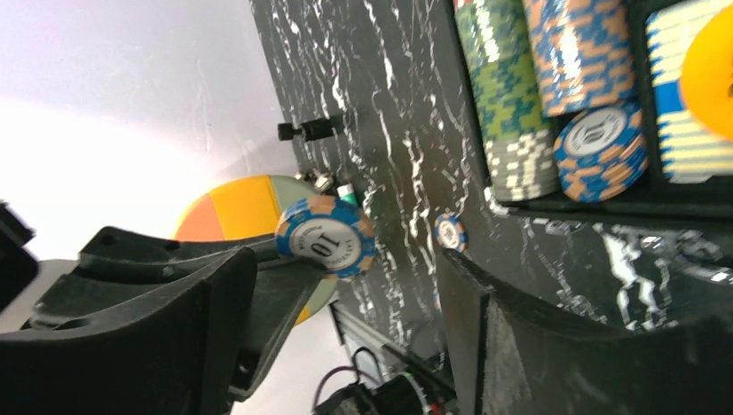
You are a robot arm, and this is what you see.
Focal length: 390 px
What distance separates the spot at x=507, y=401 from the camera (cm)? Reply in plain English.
Depth: 7.9 cm.

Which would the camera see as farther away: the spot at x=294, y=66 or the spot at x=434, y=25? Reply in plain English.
The spot at x=294, y=66, I'd say.

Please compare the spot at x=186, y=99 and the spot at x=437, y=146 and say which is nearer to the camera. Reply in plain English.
The spot at x=437, y=146.

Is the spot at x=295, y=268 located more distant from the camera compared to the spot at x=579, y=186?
no

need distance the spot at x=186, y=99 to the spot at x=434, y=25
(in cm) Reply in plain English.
Around 52.8 cm.

